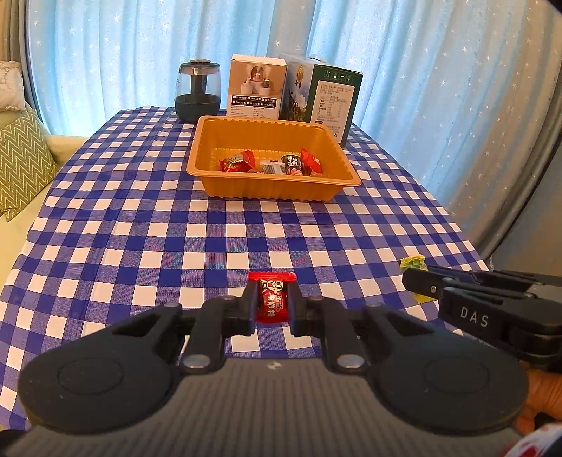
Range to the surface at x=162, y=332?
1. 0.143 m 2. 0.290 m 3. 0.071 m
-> 3. 0.071 m
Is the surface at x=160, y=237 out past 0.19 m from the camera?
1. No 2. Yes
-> 2. Yes
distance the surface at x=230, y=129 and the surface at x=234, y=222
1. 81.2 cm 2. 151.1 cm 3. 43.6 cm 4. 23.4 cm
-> 4. 23.4 cm
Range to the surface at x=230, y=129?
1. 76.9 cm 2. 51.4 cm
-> 2. 51.4 cm
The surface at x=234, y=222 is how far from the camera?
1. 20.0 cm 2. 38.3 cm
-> 2. 38.3 cm
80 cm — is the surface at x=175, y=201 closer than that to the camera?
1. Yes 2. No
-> 1. Yes
